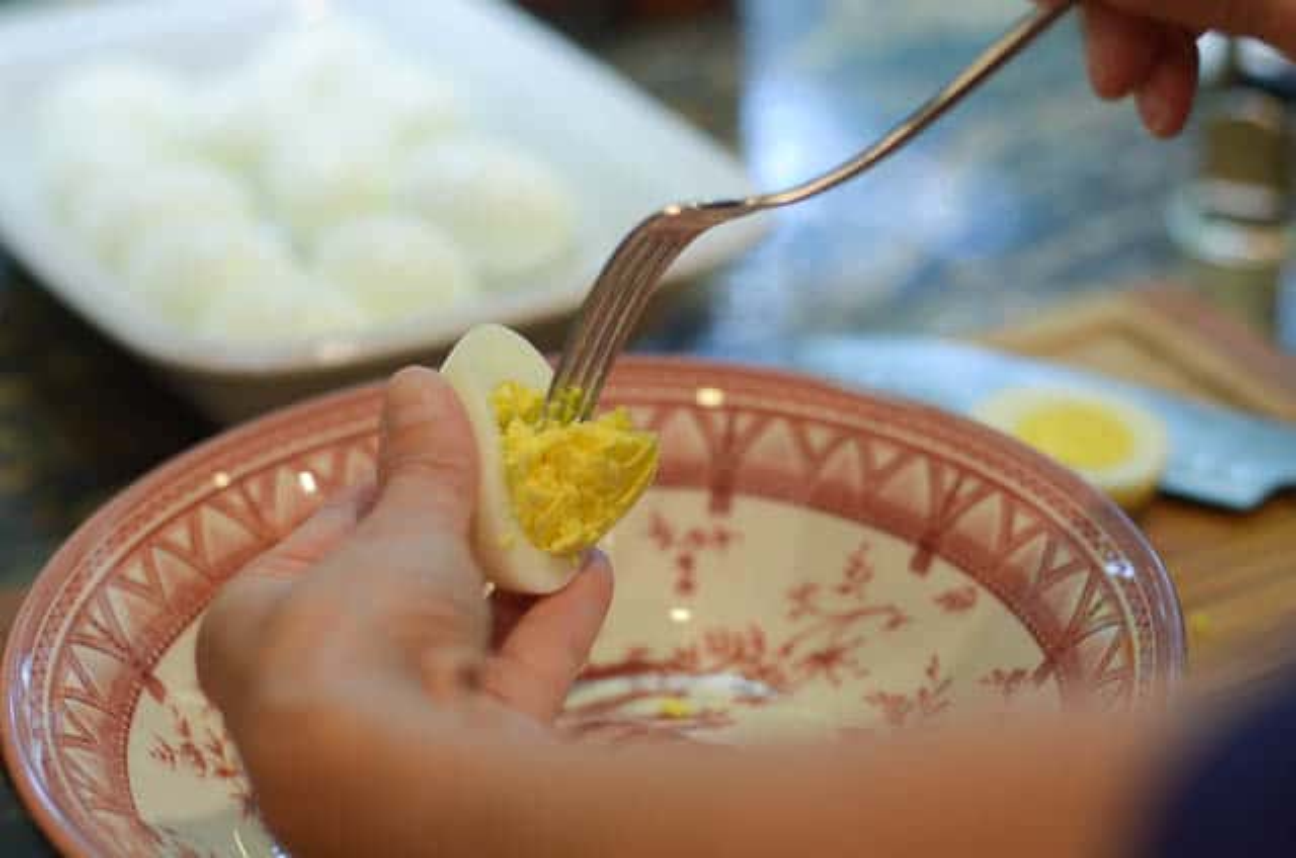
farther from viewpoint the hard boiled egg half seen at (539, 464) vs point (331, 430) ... Point (331, 430).
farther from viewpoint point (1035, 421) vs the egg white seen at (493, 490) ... Point (1035, 421).
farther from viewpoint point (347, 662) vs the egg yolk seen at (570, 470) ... The egg yolk seen at (570, 470).
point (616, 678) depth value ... 26.0 inches.
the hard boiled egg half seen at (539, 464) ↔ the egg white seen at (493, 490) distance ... 0.6 inches.
